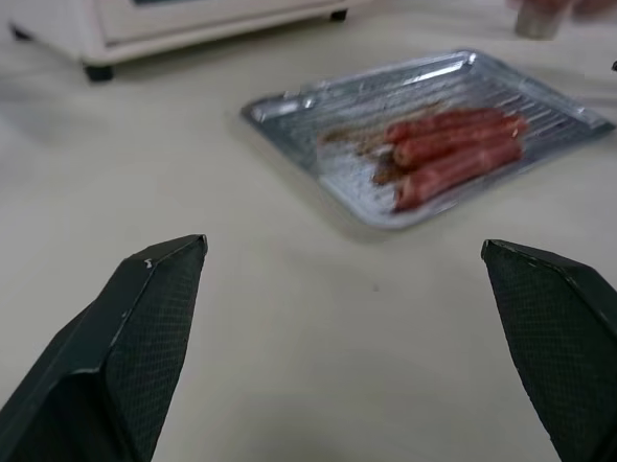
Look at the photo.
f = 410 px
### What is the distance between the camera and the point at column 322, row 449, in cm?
approx. 10.4 cm

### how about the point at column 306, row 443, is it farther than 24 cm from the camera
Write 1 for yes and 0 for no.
0

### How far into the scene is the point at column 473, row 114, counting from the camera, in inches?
approx. 9.8 in

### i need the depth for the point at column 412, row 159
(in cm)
approx. 21.4 cm

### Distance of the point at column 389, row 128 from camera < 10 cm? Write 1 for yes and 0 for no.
0

